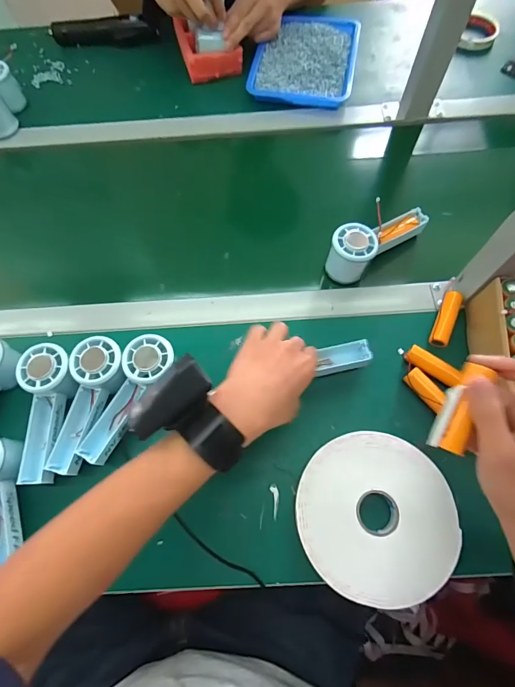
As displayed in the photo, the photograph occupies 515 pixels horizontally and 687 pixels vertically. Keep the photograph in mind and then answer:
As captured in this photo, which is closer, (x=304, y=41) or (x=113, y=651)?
(x=113, y=651)

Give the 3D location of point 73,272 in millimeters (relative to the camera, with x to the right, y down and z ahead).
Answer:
(-812, -310, 1605)

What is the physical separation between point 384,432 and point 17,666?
1.200 feet

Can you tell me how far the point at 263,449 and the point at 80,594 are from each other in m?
0.219

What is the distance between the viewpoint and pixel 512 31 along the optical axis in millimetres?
675

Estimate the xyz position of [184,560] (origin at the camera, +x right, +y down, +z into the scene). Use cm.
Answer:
(-7.7, 22.9, 38.6)

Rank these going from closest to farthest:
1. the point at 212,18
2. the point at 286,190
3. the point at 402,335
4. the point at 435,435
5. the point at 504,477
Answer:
the point at 504,477 → the point at 435,435 → the point at 402,335 → the point at 212,18 → the point at 286,190

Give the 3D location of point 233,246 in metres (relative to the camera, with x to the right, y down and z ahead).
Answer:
(-0.077, -0.316, 1.194)

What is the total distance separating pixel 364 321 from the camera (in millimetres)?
533

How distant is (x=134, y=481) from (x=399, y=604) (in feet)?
0.916

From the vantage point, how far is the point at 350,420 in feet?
1.417

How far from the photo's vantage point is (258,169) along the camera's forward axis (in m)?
1.050

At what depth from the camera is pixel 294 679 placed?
408 millimetres

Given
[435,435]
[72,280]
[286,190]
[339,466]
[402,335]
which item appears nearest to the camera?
[435,435]

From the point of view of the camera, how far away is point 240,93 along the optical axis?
0.645 metres

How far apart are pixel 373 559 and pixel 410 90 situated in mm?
661

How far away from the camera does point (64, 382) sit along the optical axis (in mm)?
412

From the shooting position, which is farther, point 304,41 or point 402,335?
point 304,41

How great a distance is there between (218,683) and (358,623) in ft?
0.650

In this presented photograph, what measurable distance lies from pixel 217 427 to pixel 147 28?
78.5 cm

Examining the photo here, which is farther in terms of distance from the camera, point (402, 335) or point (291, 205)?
point (291, 205)

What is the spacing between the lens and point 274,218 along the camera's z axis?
111.1cm

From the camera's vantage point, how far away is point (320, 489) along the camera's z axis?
388 millimetres
